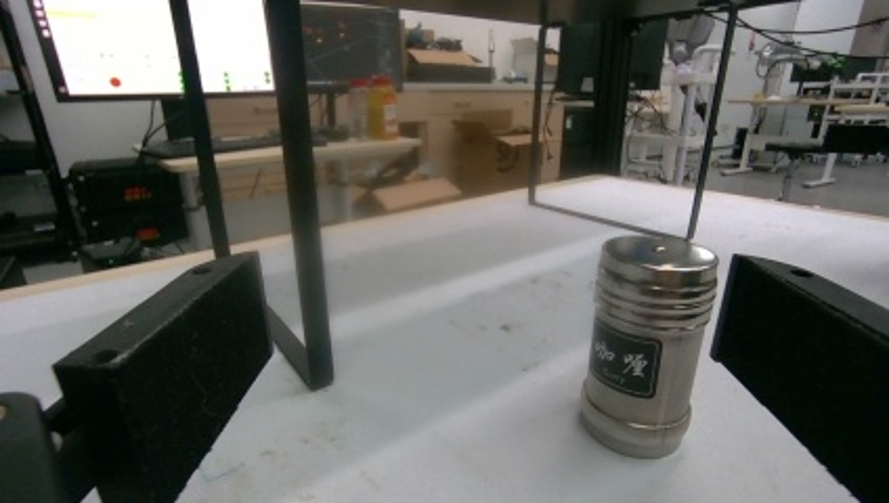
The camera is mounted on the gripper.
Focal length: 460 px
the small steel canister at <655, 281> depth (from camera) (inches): 6.1
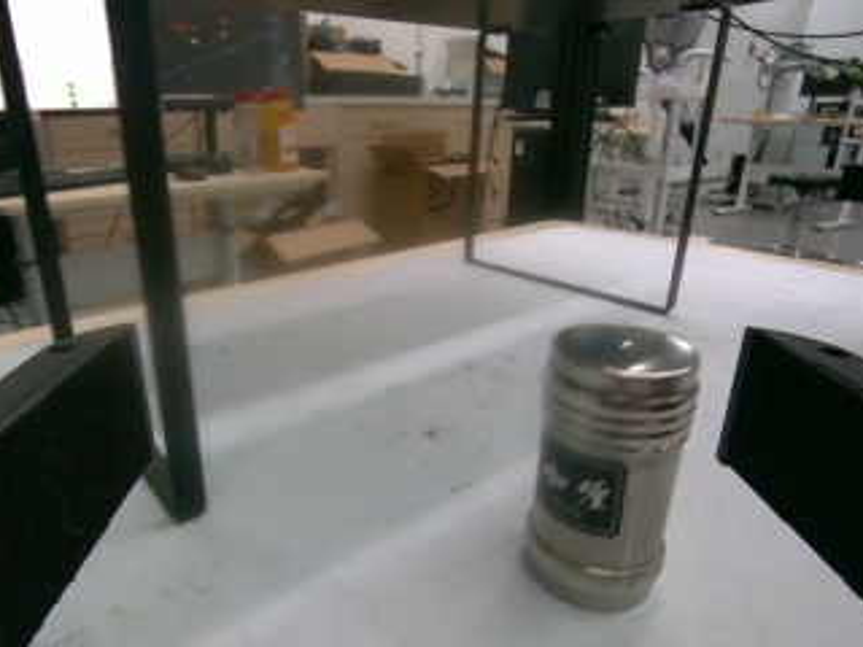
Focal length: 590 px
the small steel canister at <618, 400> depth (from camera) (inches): 6.0
